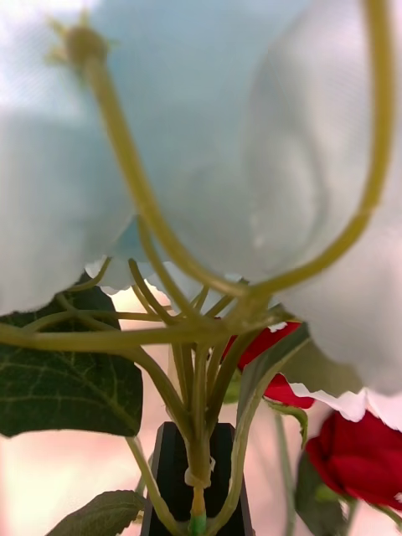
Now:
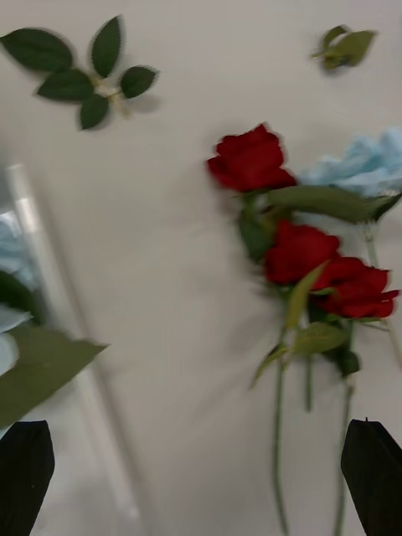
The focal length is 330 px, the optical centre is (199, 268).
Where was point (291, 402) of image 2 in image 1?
out of view
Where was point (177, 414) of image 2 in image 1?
out of view
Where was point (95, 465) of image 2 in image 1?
out of view
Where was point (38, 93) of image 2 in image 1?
out of view
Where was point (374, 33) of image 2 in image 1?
out of view
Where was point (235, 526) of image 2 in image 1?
out of view
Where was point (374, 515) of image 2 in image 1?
on the gripper
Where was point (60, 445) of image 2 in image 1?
out of view
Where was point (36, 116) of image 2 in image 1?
out of view
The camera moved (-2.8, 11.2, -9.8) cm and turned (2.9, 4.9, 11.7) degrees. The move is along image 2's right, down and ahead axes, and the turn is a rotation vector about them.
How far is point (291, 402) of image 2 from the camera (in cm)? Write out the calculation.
Match in image 1: out of view, so can't triangulate
Estimated depth ≈ 35.1 cm
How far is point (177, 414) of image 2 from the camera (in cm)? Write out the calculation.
Match in image 1: out of view, so can't triangulate
Estimated depth ≈ 31.0 cm
